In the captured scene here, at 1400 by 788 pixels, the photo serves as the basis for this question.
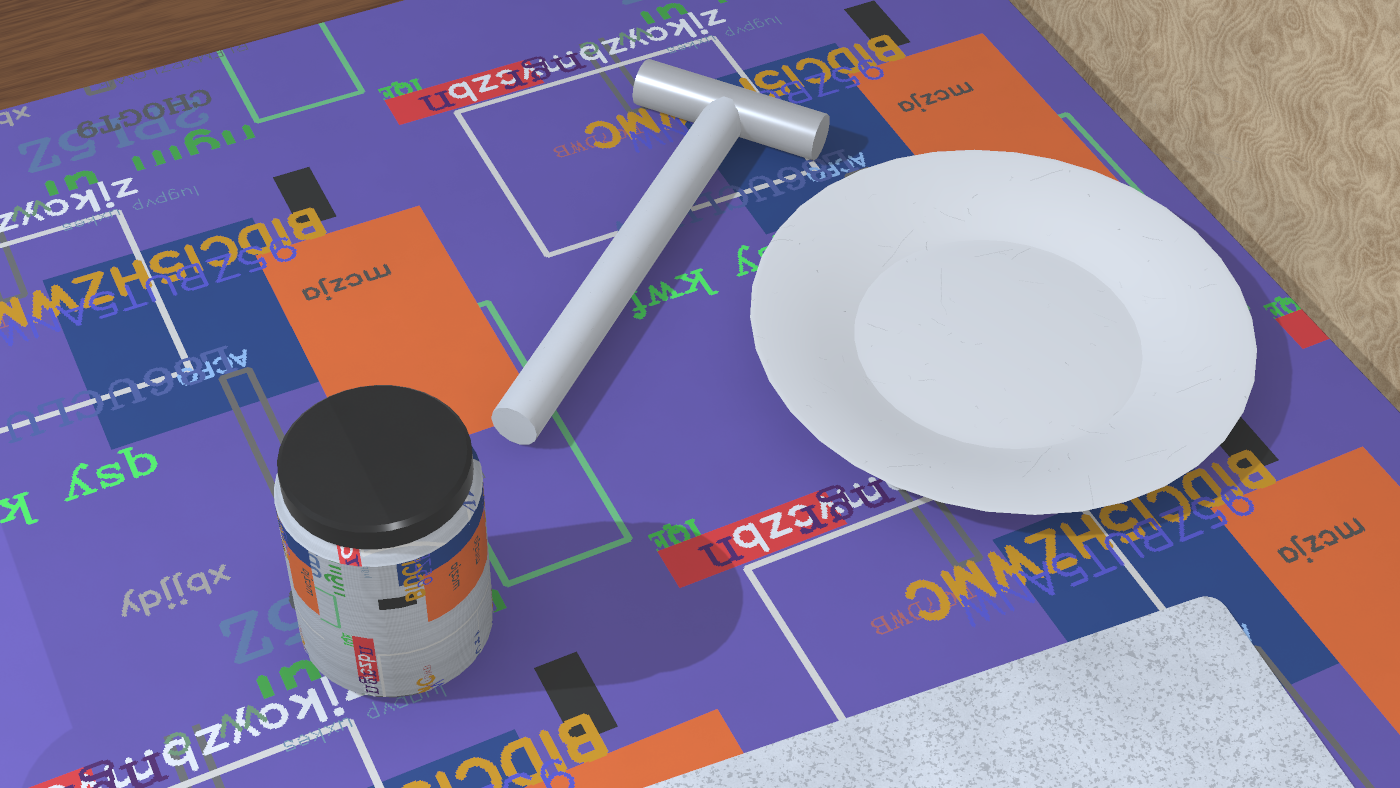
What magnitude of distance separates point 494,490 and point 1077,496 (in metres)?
0.279

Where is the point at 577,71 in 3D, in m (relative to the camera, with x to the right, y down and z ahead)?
(-0.072, -0.189, 1.225)

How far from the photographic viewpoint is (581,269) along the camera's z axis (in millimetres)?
1115

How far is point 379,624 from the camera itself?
883 mm

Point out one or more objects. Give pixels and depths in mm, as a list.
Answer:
- jar (385, 540): 848 mm
- hammer (651, 224): 1104 mm

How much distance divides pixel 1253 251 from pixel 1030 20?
234mm

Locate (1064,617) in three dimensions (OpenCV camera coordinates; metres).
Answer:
(0.169, 0.103, 0.970)

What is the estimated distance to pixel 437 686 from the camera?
928 mm

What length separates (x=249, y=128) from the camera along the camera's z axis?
118.3 cm

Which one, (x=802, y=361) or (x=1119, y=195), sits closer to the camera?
(x=802, y=361)

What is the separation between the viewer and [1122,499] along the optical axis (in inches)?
39.06

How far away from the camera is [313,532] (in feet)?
2.799

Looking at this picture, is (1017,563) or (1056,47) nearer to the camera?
(1017,563)

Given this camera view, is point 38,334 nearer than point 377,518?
No

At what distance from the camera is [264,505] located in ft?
3.287

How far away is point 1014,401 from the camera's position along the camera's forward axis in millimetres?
1054

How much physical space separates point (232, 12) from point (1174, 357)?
1952mm

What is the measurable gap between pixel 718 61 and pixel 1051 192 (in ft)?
0.721
